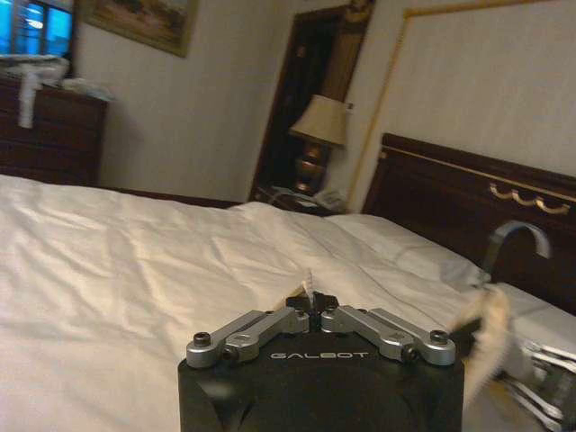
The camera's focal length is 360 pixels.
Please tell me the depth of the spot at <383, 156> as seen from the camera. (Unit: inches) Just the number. 93.7
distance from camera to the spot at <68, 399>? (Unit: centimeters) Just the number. 53.2
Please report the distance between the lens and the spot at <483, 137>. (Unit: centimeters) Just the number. 190.5
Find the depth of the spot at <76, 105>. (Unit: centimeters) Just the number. 252.9
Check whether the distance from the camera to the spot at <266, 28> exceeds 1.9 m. Yes
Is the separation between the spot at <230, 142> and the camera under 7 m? Yes
